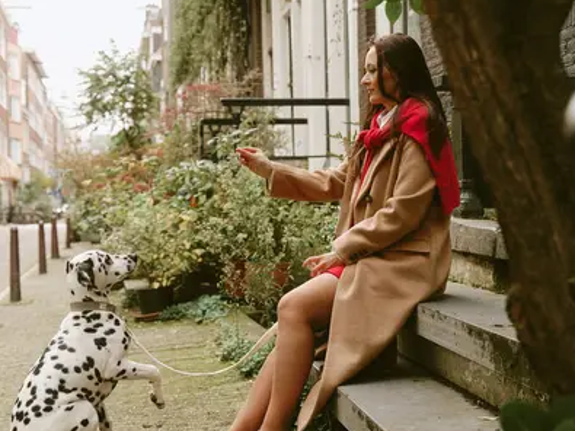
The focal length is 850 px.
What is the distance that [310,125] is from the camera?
10706 millimetres

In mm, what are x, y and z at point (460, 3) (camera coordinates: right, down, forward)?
(226, -276, 1109)

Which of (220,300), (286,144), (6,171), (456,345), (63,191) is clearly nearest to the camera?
(456,345)

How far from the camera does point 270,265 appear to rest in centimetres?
646

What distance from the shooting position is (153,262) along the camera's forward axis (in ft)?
25.8

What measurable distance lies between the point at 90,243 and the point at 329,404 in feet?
56.9

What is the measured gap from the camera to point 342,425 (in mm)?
3619

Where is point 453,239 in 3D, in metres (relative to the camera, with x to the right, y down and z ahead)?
(0.94, 0.14, 4.79)

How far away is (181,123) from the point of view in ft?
39.7

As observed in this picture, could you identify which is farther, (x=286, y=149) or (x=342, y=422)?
(x=286, y=149)

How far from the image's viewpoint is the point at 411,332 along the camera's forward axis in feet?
12.5

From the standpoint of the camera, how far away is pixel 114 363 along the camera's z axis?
11.7 ft

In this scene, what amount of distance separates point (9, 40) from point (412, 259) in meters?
68.6

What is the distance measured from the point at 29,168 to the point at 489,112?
7572 cm

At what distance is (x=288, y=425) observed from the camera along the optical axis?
3.54 m

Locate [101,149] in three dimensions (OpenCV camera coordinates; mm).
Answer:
(-4747, -1686, 21743)

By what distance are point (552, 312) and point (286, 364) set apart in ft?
8.10

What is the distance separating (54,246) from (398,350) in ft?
46.7

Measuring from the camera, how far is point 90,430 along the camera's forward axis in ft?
11.2

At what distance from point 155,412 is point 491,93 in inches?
152

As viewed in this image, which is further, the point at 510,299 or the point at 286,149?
the point at 286,149

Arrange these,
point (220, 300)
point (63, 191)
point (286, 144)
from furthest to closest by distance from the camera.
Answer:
point (63, 191) → point (286, 144) → point (220, 300)

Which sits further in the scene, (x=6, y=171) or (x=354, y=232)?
(x=6, y=171)
